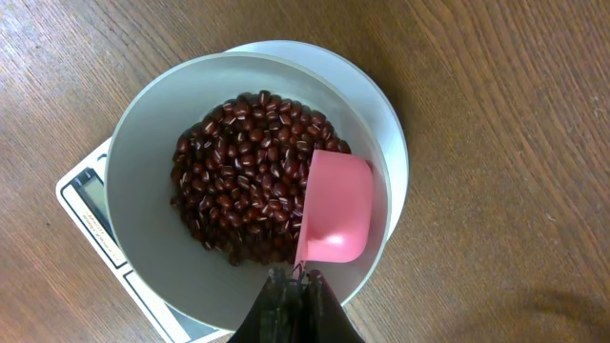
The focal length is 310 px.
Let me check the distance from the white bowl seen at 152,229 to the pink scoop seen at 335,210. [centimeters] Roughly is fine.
approximately 9 cm
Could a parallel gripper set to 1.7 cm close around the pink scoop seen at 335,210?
nope
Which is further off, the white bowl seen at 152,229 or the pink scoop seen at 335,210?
the white bowl
